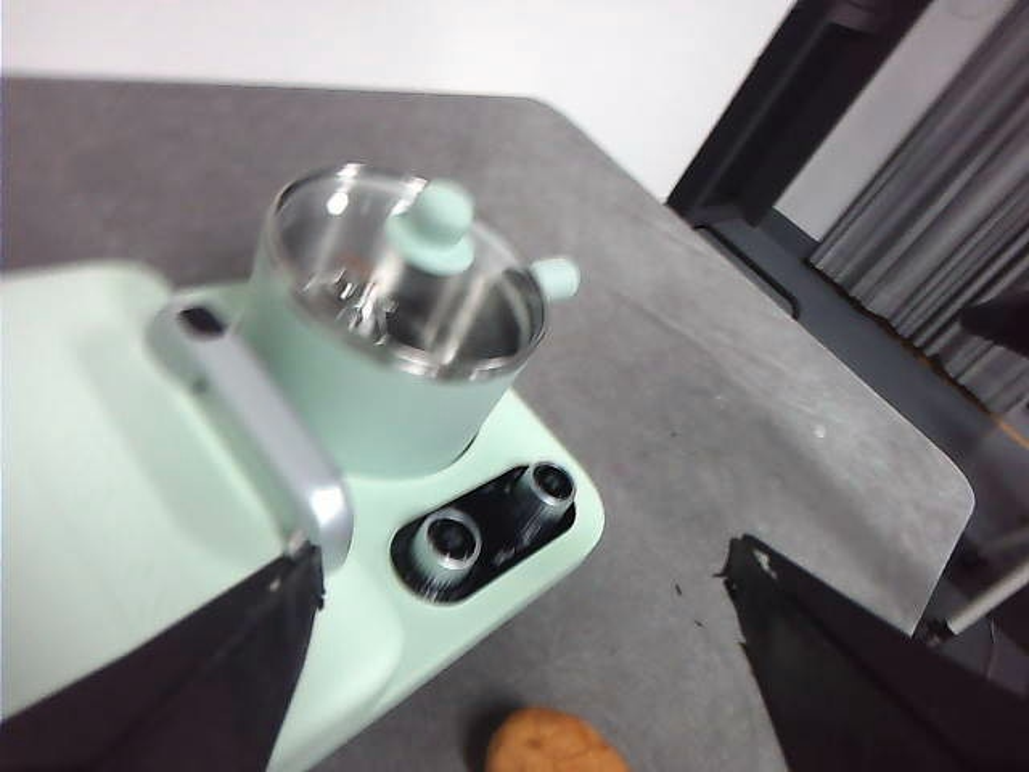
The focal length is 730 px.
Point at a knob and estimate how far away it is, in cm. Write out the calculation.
Location: (447, 539)
Endpoints: (418, 575), (473, 520)
Apparent size = sqrt((473 - 418)**2 + (575 - 520)**2) = 78 px
Actual size ~ 3.9 cm
Depth = focal length * actual size / apparent size = 730 * 3.9 / 78 = 36.5 cm
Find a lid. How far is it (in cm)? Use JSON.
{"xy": [388, 258], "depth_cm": 37.5}
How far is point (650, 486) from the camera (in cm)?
58.7
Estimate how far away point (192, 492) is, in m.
0.316
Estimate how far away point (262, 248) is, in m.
0.360
